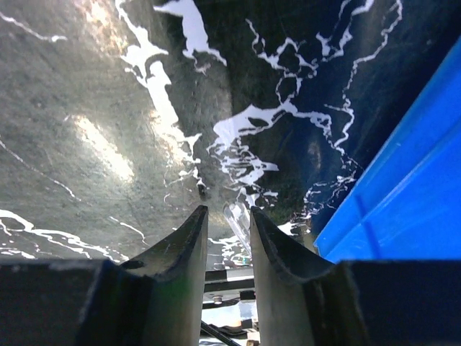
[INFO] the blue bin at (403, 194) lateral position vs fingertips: 0.064m right
